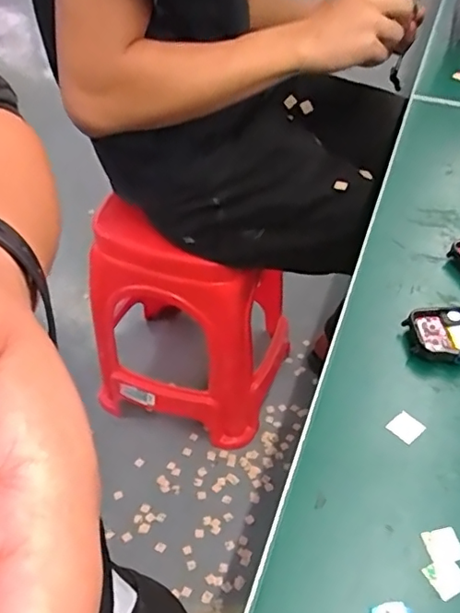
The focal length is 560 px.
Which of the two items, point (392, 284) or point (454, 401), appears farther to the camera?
point (392, 284)

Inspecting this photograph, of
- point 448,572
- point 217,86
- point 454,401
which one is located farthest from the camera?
point 217,86

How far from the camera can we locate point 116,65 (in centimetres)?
62.3

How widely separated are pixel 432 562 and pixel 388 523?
0.03 m

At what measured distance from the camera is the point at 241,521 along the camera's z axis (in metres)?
0.98

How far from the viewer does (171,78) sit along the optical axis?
2.072 feet

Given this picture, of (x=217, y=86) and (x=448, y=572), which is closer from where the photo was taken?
(x=448, y=572)

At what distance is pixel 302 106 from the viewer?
0.85 metres

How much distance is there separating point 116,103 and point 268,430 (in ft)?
2.35

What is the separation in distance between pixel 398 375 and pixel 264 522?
0.77 meters

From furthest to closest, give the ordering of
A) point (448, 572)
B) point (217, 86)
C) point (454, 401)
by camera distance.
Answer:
point (217, 86)
point (454, 401)
point (448, 572)

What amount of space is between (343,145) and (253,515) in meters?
0.65

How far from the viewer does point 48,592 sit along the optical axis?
0.323ft

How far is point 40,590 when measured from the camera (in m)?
0.10

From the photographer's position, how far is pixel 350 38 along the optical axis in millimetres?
648

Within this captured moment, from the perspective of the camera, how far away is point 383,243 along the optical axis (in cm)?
39.8

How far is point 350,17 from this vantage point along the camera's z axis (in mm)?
641

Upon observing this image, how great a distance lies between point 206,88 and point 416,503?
0.52m

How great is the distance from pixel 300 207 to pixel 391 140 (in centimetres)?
16.3

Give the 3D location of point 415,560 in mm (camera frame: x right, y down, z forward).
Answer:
(82, 113, 225)

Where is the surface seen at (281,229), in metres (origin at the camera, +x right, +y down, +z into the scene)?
(0.075, -0.098, 0.793)

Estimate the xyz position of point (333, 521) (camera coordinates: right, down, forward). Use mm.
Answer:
(48, 100, 242)
